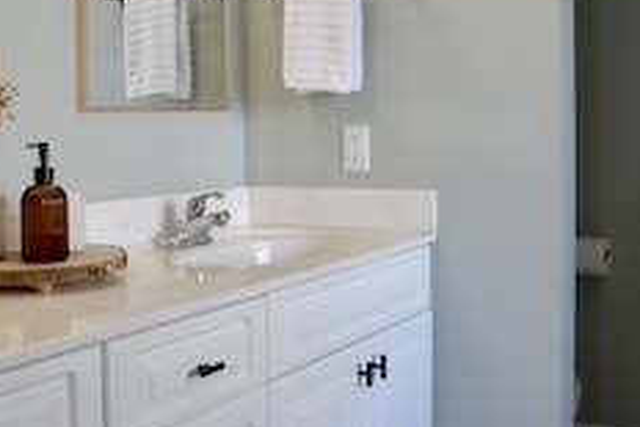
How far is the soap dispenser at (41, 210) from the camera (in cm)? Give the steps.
Edges: (43, 141), (46, 263)
True span ≈ 21.1 cm
Span in pixels = √((46 − 43)² + (263 − 141)²) = 122 px
Focal length ≈ 840 px
Depth = focal length × true span / span in pixels = 840 × 21.1 / 122 = 145.3 cm
